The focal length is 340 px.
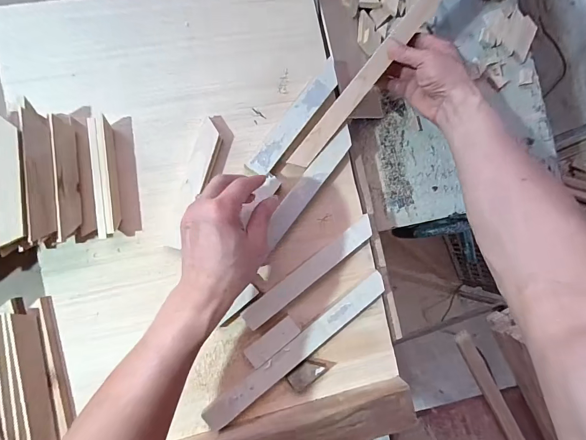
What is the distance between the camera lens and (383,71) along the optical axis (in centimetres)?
48.3

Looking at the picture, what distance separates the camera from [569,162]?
125.2cm

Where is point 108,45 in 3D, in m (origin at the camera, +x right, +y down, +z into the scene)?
(-0.256, -0.242, 0.465)

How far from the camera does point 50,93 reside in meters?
0.44

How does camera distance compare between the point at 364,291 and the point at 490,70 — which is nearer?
the point at 364,291

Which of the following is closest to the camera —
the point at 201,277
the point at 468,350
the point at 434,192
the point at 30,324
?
the point at 201,277

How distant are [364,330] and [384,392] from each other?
8.0 cm

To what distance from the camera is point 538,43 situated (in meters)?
1.93

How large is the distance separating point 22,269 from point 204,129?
0.29 m

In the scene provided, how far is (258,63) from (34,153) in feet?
1.01

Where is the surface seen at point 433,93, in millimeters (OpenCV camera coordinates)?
(184, -166, 441)

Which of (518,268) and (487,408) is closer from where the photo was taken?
(518,268)

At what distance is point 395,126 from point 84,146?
452mm

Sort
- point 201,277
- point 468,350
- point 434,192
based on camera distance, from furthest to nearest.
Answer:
point 468,350, point 434,192, point 201,277

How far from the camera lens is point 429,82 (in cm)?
43.5

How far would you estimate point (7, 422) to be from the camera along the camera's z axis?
0.38m

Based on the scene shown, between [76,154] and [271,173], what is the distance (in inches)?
9.58

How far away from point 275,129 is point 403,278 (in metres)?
1.20

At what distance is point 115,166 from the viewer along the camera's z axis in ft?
1.44

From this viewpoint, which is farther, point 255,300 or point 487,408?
point 487,408

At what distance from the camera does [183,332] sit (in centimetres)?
29.4

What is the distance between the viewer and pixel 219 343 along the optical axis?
43.9 centimetres

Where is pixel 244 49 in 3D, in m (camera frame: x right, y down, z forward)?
(-0.071, -0.248, 0.488)
